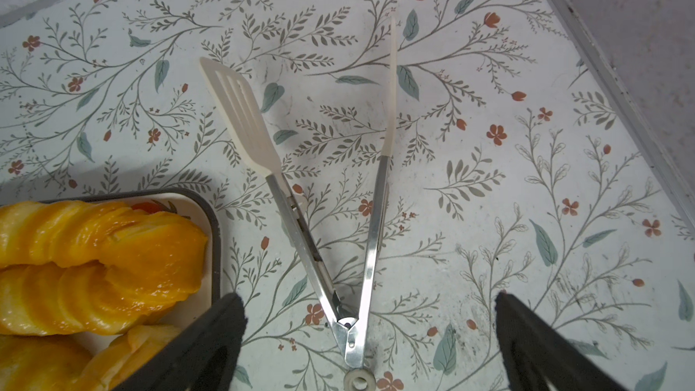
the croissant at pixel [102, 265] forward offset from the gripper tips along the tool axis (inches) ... 3.2
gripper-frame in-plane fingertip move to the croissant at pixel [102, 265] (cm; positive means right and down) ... [-20.7, 6.8]
